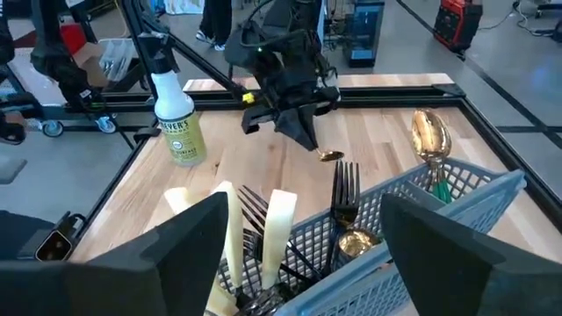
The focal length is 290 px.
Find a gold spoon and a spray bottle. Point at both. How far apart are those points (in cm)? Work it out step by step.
Gold spoon: at (432, 140), depth ≈ 34.9 cm
Spray bottle: at (174, 108), depth ≈ 48.6 cm
Difference in the image plane ≈ 37.3 cm
Depth difference = 48.6 - 34.9 = 13.7 cm
Straight-line distance = √(difference in the image plane² + depth difference²) = √(37.3² + 13.7²) = 39.7 cm
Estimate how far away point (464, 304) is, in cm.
6.5
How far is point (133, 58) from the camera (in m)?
2.179
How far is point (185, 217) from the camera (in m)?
0.080
